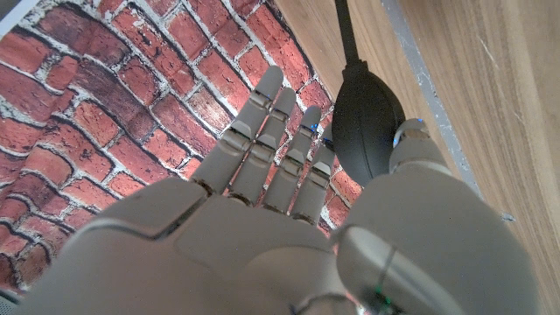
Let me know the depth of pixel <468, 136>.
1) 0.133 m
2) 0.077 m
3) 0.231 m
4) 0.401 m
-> 3
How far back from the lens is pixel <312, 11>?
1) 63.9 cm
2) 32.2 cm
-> 2
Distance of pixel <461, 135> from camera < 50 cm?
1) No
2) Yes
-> 2
